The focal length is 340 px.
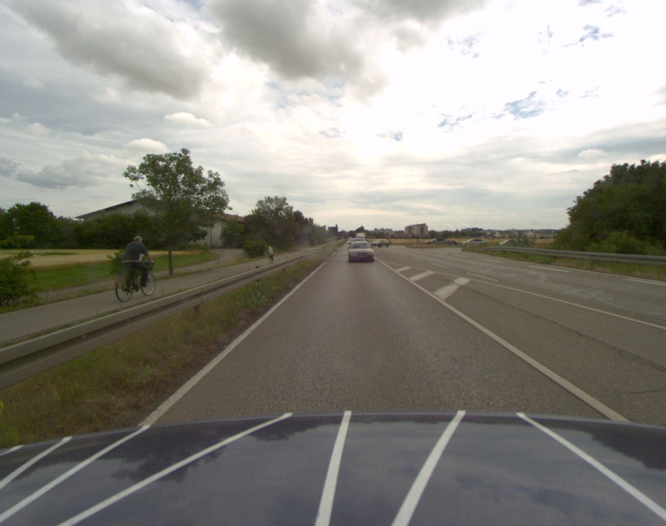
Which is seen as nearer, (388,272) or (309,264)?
(388,272)

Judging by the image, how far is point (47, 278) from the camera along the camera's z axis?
70.7 feet

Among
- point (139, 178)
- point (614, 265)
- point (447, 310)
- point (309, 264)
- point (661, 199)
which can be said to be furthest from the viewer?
point (661, 199)

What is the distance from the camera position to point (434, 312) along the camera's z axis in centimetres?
736

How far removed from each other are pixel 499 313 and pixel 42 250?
58922mm

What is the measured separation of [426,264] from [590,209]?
48.1 feet

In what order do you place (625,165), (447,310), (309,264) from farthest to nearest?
(625,165) > (309,264) > (447,310)

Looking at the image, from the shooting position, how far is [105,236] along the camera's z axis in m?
55.3

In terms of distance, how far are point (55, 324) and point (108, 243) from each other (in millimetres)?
56400

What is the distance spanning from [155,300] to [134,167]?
975 cm

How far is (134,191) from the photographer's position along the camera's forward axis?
16933mm

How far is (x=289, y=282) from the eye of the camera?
458 inches

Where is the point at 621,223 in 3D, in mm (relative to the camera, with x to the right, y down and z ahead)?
(19645, -2656, 21721)

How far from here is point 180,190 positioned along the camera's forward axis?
59.7ft

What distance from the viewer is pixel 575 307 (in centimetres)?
736

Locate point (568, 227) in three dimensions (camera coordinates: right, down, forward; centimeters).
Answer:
(1878, -278, 2563)

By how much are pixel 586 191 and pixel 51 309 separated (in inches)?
1664

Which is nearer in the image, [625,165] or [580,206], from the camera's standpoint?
[580,206]

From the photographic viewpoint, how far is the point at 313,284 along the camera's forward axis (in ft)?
41.5

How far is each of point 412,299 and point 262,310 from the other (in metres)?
3.98

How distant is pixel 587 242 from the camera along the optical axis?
19035 millimetres

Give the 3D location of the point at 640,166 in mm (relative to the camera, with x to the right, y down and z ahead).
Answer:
(30816, -9602, 31553)
